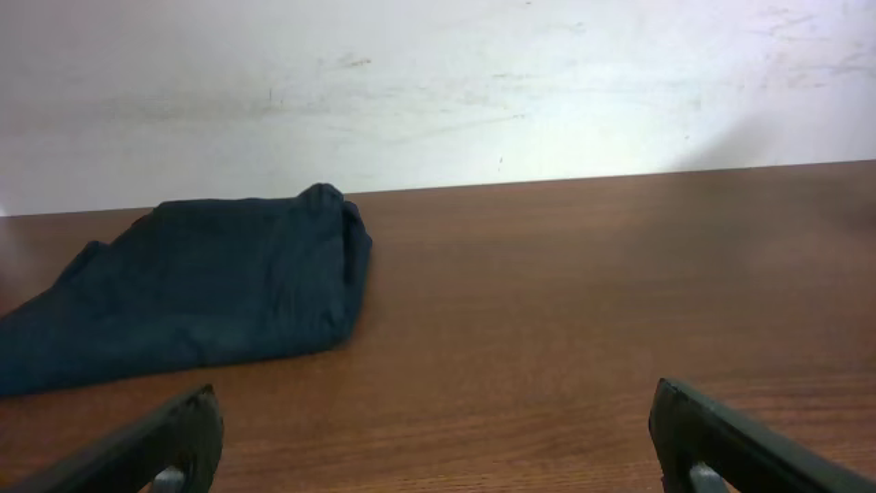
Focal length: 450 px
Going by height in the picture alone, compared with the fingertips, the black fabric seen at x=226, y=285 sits higher.
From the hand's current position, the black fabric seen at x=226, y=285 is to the left.
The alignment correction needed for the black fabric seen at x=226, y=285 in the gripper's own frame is 0.178 meters to the left and 0.120 meters down.
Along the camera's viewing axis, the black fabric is 0.370 meters out.
